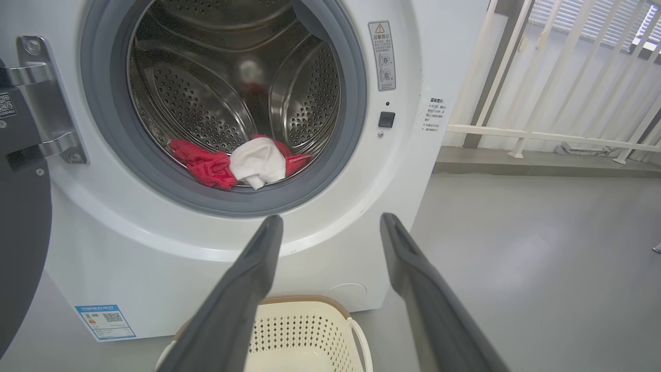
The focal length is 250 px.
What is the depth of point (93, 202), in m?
0.319
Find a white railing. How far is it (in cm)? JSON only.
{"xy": [579, 97], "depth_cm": 147.2}
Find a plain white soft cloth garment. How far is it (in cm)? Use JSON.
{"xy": [258, 166], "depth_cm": 42.9}
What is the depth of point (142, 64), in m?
0.548
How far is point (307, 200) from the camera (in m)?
0.405
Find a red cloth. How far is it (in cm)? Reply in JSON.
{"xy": [207, 163], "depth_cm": 39.9}
